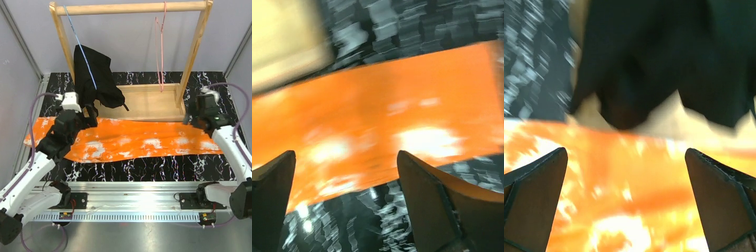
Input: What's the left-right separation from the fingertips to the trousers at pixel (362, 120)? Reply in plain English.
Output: The lateral move that lines the hand up with the trousers at pixel (362, 120) is 2.2 cm to the right.
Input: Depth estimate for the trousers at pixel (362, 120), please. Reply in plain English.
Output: The distance between the lens and the trousers at pixel (362, 120) is 29.8 cm.
